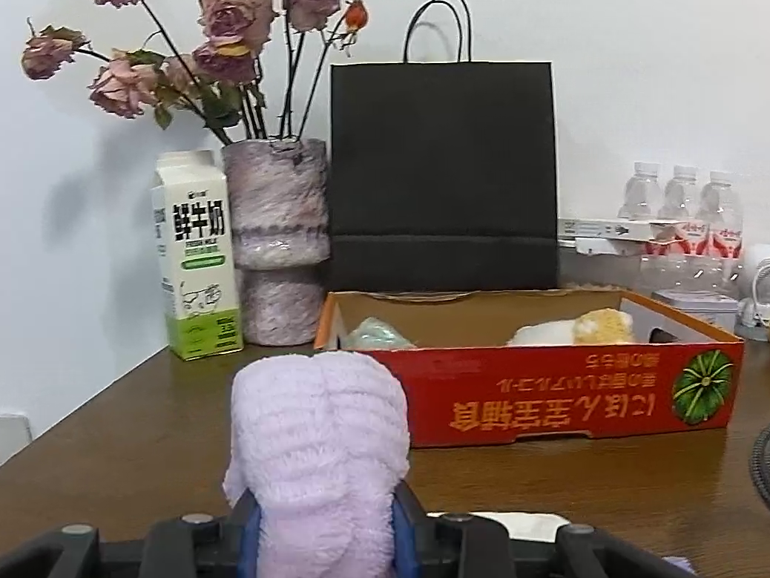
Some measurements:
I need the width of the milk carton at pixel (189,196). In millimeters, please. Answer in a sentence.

The milk carton at pixel (189,196) is roughly 82 millimeters across.

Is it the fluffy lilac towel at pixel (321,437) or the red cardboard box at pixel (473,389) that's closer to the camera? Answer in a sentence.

Comparing the fluffy lilac towel at pixel (321,437) and the red cardboard box at pixel (473,389), the smaller distance from the camera belongs to the fluffy lilac towel.

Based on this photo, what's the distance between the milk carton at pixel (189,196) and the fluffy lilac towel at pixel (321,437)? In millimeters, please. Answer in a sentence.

The distance from the milk carton at pixel (189,196) to the fluffy lilac towel at pixel (321,437) is 493 millimeters.

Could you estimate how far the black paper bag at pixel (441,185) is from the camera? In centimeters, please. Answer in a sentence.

The range from the camera to the black paper bag at pixel (441,185) is 57.9 centimeters.

